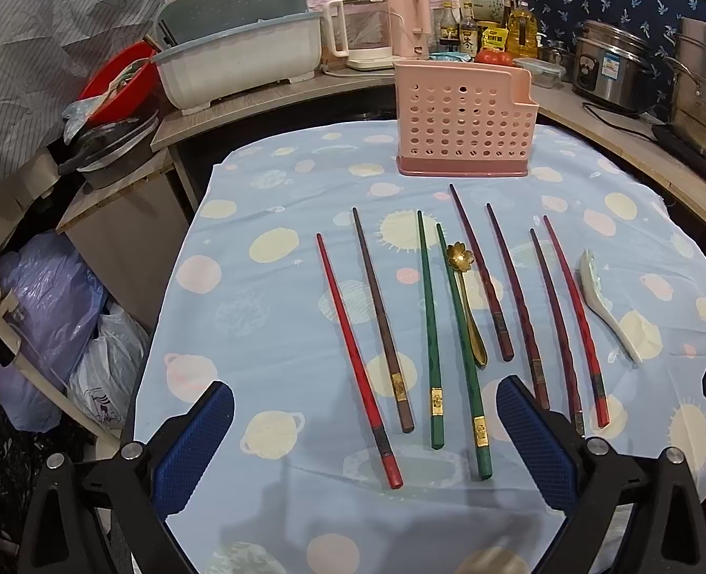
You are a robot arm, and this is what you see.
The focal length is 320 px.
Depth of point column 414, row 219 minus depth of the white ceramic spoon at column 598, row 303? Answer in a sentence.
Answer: The distance from the camera to point column 414, row 219 exceeds that to the white ceramic spoon at column 598, row 303 by 11.0 cm.
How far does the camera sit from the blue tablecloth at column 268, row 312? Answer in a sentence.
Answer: The depth of the blue tablecloth at column 268, row 312 is 26.0 cm.
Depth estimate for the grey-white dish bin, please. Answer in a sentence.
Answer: The scene depth at the grey-white dish bin is 56.3 cm.
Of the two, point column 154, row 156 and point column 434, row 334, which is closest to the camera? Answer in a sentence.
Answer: Of the two, point column 154, row 156 and point column 434, row 334, the one nearest the camera is point column 434, row 334.
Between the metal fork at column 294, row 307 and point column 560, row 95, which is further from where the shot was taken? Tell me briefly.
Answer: The camera can't see the metal fork from here.
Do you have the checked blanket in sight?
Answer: nope
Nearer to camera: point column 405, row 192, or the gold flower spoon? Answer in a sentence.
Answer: Weighing point column 405, row 192 against the gold flower spoon for camera distance, the nearer is the gold flower spoon.
